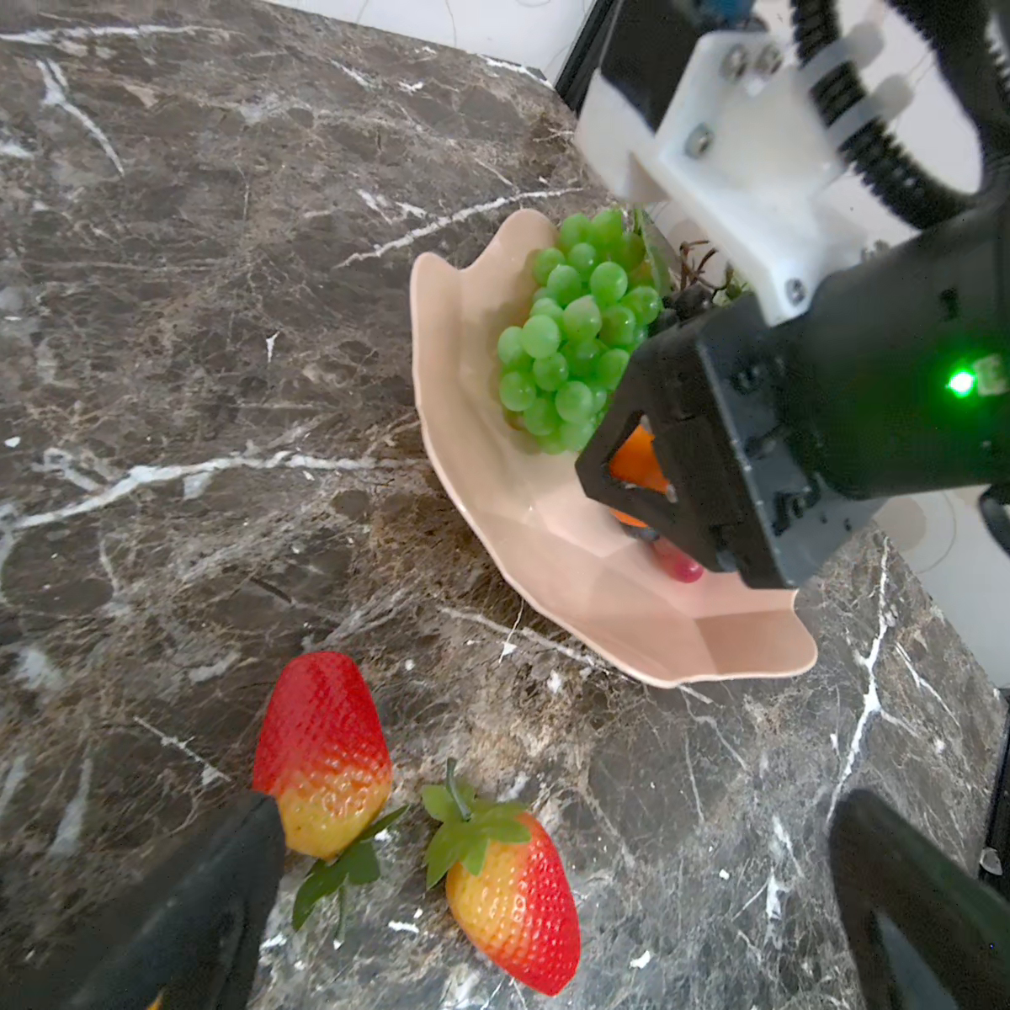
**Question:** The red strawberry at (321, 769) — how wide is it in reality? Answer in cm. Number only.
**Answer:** 4.2

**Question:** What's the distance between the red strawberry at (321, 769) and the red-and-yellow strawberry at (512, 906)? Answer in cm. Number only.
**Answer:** 7.4

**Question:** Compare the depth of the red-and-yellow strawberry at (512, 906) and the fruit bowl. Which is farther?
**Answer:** fruit bowl

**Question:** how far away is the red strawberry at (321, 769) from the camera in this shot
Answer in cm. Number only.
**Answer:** 16.9

